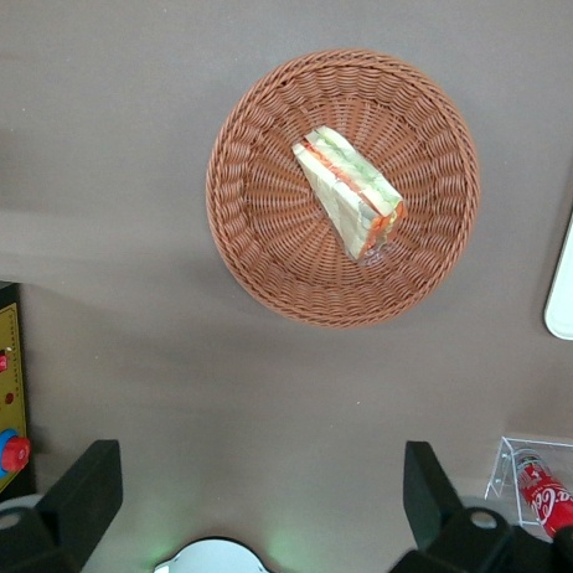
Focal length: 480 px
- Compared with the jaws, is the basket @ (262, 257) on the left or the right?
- left
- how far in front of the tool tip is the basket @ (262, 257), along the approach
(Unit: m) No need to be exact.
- roughly 0.42 metres
